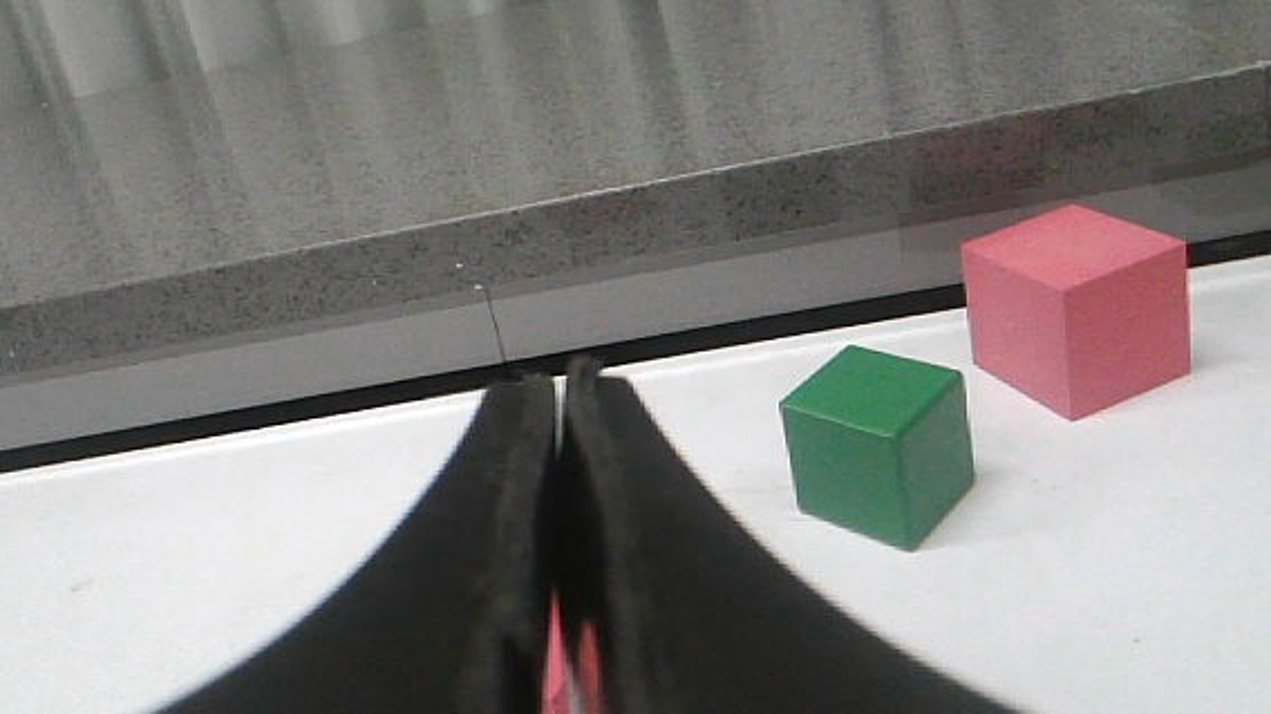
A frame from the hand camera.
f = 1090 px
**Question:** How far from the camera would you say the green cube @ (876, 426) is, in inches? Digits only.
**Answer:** 15.3

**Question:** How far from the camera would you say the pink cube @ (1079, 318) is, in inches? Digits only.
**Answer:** 17.1

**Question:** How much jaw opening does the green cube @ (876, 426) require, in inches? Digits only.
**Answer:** 2.9

